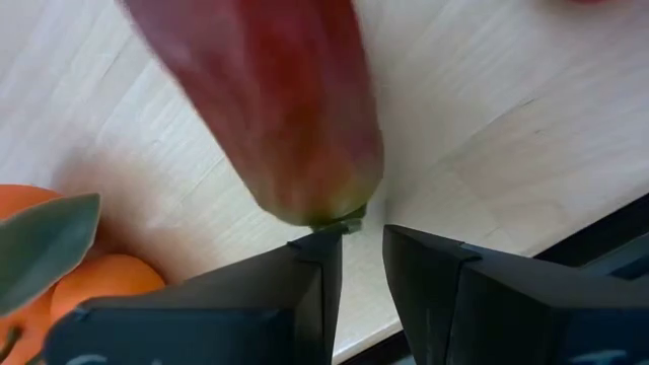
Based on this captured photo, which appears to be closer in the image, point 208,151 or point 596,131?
point 596,131

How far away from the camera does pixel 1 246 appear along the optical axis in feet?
0.307

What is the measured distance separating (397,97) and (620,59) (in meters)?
0.060

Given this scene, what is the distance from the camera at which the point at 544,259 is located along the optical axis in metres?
0.116

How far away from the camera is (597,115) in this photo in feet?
0.310

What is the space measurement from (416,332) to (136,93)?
11.8cm

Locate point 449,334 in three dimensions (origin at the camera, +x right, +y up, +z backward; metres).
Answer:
(0.024, -0.029, -0.063)

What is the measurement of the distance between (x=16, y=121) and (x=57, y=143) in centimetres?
1.7

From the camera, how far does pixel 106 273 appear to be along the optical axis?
12.3cm

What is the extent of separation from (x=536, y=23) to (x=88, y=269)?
0.554ft

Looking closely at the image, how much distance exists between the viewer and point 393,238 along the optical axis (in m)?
0.097

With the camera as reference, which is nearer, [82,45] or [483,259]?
[483,259]

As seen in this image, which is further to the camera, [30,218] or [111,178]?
[111,178]

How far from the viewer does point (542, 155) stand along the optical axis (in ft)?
0.333

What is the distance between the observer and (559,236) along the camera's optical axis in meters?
0.112

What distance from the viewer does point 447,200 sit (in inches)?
4.42

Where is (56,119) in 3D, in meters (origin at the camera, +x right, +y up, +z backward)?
(-0.104, 0.025, -0.124)
